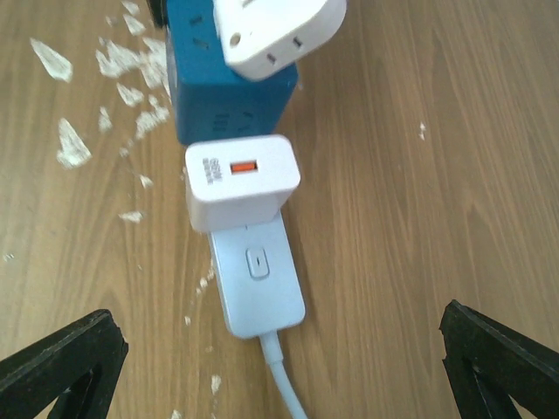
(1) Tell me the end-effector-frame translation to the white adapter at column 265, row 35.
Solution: 7 mm left / 75 mm up / 82 mm forward
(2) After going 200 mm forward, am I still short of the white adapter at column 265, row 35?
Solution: No
